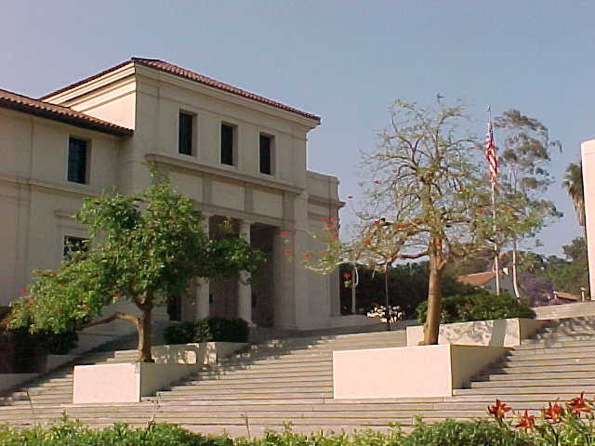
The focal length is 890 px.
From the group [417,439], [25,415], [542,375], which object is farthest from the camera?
[25,415]

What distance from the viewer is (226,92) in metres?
33.6

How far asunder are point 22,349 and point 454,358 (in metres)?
14.5

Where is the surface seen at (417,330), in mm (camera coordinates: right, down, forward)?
(2818, 2513, 20859)

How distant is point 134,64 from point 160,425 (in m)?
22.3

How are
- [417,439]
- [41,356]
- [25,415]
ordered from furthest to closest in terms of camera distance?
[41,356]
[25,415]
[417,439]

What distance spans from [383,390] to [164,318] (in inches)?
568

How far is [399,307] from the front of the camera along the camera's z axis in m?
43.2

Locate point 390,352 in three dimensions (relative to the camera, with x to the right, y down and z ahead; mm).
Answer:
(1826, 2560, 17594)

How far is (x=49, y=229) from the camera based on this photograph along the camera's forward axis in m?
29.0

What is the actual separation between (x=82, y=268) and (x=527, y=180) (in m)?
35.2

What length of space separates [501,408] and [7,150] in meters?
23.7

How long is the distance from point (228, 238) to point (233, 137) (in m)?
9.17

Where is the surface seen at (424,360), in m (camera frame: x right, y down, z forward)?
(2.41, 2.61, 16.94)

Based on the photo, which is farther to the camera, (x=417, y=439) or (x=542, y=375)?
(x=542, y=375)

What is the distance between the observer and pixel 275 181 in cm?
3453

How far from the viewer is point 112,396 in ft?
72.8

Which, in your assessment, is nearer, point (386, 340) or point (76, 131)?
point (386, 340)

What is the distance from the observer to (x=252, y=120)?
34.8 meters

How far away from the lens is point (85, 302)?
2156 cm

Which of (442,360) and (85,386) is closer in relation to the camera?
(442,360)

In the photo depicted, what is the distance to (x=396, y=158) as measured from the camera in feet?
64.9

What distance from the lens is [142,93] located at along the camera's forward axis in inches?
1224
